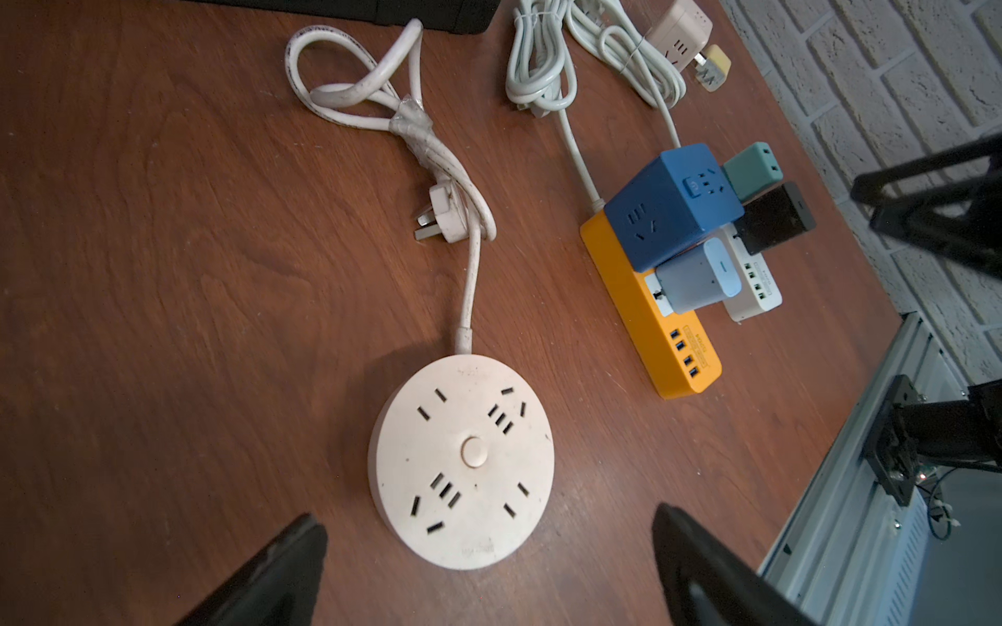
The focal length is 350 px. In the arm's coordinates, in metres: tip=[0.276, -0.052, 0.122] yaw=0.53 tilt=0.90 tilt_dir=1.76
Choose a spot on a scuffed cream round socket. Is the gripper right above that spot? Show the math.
Scuffed cream round socket: pixel (460, 460)
Spot straight below the gripper: (426, 494)
Gap right in the image ≈ 0.017 m
Gap up in the image ≈ 0.015 m
Image right, in the arm's axes = (cos(yaw), sin(yaw)) = (cos(0.53), sin(0.53)) = (0.863, 0.506)
Image up, in the arm's axes = (-sin(yaw), cos(yaw)) = (-0.506, 0.863)
Move = gap right × image right + gap up × image up = 0.017 × (0.863, 0.506) + 0.015 × (-0.506, 0.863) = (0.007, 0.022) m
Goal = tip + move = (0.276, -0.052) + (0.007, 0.022) = (0.283, -0.030) m
Distance to move = √(0.007² + 0.022²) = 0.023 m
Lined up (within 0.02 m)? 0.023 ≥ 0.02, so no
